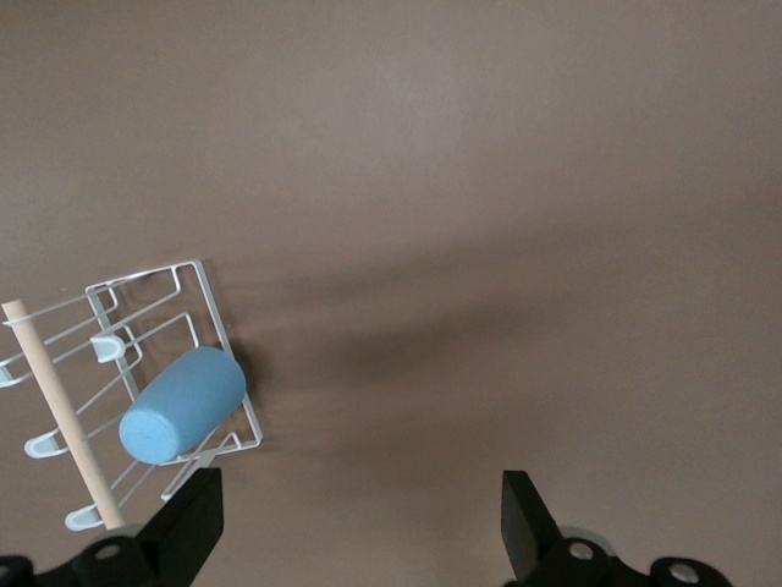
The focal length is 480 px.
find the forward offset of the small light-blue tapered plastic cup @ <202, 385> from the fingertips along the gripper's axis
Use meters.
0.286 m

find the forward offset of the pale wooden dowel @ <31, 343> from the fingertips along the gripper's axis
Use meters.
0.192 m

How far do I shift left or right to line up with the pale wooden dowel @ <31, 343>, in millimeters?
left: 266 mm

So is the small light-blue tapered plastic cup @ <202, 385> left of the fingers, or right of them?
left

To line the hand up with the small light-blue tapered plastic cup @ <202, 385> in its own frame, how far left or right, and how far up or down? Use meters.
left: 0.175 m, then down: 0.047 m

